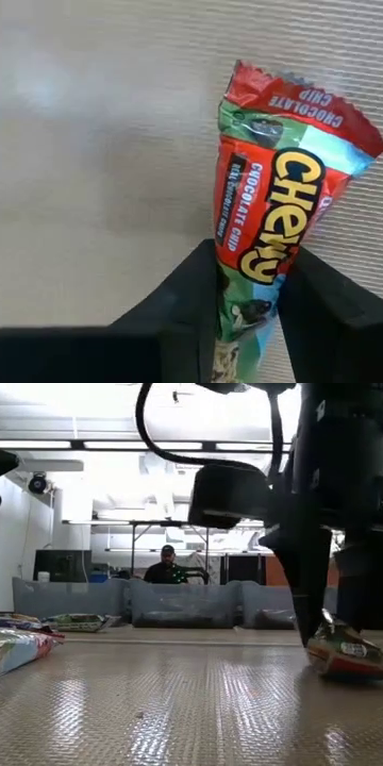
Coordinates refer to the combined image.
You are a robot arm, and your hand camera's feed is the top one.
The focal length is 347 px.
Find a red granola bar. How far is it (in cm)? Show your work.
Pixel: (276, 239)
Endpoints: (218, 333), (319, 87)
Span in pixels = √((319 - 218)² + (333 - 87)²) = 266 px
True span ≈ 6.7 cm
Distance = focal length · true span / span in pixels = 347 · 6.7 / 266 = 8.7 cm
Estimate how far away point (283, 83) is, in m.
0.07
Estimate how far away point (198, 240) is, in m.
0.13
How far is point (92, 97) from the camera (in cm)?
11.6
